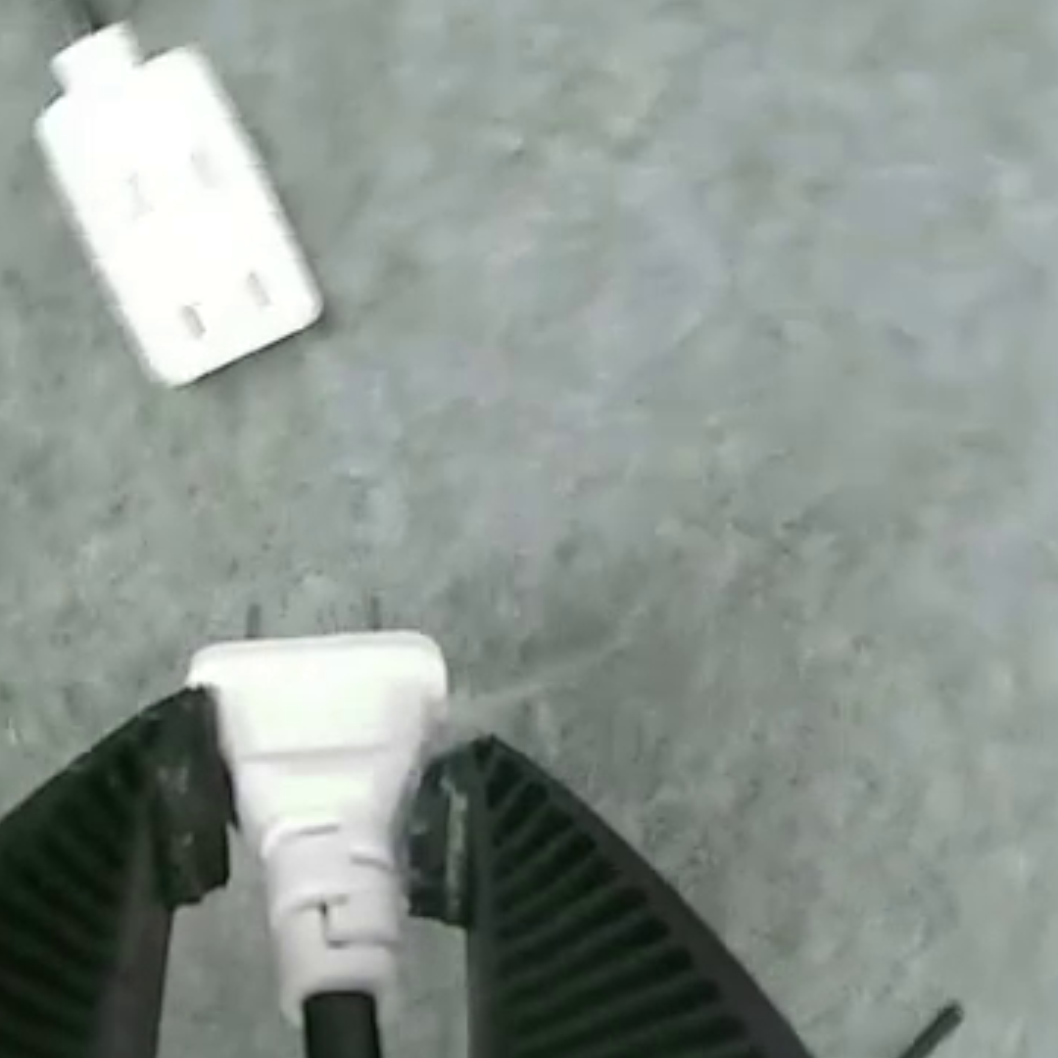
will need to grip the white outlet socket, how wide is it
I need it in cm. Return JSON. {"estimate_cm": 3.2}
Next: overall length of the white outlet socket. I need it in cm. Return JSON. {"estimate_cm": 5.7}
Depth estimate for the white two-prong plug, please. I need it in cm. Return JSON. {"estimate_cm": 12.9}
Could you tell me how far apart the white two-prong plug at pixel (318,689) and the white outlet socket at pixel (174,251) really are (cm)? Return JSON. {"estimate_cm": 11.1}
